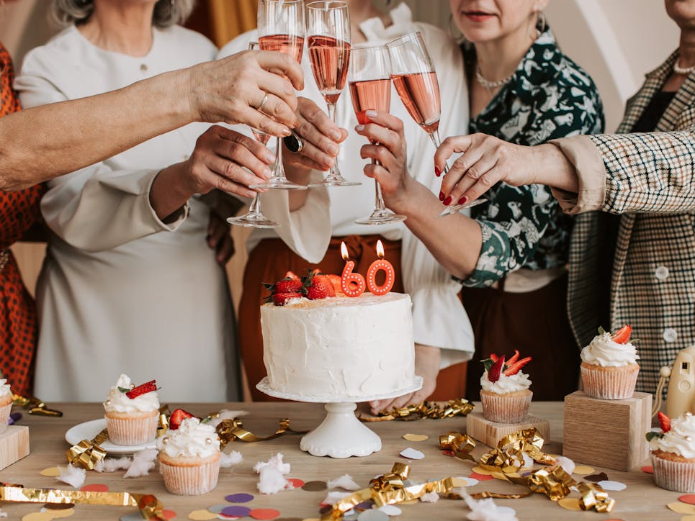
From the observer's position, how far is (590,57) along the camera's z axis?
132 inches

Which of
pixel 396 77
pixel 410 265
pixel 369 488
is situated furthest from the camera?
pixel 410 265

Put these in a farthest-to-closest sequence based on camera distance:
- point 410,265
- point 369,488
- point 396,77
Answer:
point 410,265
point 396,77
point 369,488

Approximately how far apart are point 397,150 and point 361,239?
0.48 meters

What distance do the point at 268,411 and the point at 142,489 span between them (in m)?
0.48

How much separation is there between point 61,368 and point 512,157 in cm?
146

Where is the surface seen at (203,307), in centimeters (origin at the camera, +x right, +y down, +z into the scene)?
(-41, 14, 230)

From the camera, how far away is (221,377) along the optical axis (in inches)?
92.2

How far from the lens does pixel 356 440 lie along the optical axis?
1.42 m

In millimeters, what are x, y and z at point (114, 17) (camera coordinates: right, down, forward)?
(-647, -677, 2234)

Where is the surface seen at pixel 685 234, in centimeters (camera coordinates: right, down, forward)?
(79, -6, 183)

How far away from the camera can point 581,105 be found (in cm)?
196

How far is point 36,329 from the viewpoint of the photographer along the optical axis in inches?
90.7

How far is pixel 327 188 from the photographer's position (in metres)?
1.95

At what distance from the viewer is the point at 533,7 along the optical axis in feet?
6.68

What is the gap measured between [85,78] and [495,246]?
1.20 metres

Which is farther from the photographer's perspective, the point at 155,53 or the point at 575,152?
the point at 155,53

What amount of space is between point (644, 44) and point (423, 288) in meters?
2.03

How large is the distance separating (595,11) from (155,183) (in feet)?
7.57

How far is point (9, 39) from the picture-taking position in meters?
3.98

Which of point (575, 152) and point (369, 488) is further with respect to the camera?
point (575, 152)

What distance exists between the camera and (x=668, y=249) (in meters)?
1.87

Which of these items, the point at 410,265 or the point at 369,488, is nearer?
the point at 369,488
